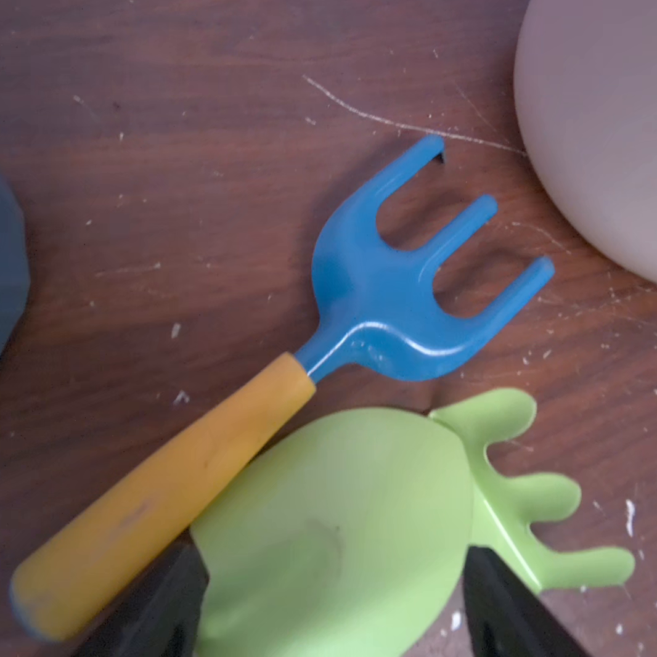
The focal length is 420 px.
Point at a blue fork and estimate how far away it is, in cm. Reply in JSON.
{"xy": [386, 326], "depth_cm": 14.8}
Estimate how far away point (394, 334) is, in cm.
14.9
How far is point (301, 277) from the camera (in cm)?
16.8
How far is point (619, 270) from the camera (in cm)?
19.2
